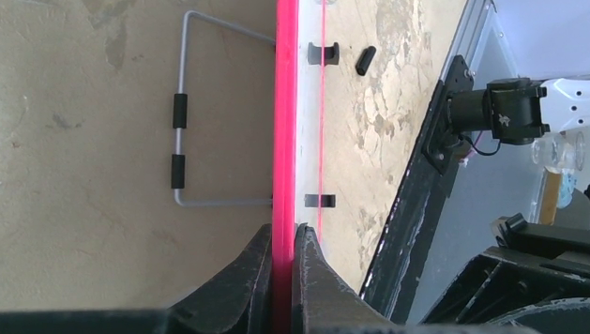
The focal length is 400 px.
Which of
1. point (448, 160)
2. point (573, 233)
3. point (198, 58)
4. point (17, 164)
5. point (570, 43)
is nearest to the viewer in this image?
point (573, 233)

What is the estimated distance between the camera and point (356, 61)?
0.48 meters

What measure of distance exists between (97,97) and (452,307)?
0.858 ft

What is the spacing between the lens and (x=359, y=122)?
0.49m

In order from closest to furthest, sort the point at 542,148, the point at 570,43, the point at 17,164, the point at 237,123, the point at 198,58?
the point at 17,164 < the point at 198,58 < the point at 237,123 < the point at 570,43 < the point at 542,148

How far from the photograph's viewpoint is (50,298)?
0.26 metres

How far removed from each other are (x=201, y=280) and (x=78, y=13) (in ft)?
0.71

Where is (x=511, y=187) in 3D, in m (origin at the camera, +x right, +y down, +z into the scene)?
(0.469, 0.044, 0.852)

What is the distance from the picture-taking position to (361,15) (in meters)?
0.49

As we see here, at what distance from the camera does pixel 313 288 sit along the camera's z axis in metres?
0.09

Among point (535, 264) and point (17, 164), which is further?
point (17, 164)

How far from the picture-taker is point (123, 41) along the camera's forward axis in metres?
0.29

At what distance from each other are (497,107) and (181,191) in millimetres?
443

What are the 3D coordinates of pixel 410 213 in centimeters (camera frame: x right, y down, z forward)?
(16.3, 6.5, 56.1)

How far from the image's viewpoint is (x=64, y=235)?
265 millimetres

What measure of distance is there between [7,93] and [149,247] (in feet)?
0.45

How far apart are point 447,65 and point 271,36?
37.6 centimetres

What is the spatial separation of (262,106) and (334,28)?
0.469 ft

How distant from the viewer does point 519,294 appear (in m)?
0.20

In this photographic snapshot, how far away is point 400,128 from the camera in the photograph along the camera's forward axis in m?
0.55

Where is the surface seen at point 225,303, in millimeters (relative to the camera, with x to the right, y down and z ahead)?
(-14, 27, 79)

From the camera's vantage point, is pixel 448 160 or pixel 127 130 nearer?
pixel 127 130

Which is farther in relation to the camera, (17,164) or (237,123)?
(237,123)
